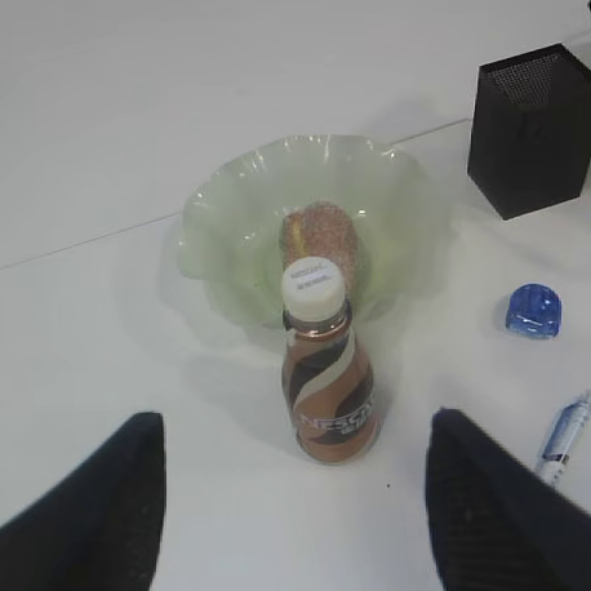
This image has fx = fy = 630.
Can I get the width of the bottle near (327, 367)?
About 47 millimeters

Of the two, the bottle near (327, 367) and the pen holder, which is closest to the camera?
The bottle

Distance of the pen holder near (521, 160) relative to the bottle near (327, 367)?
About 261 millimeters

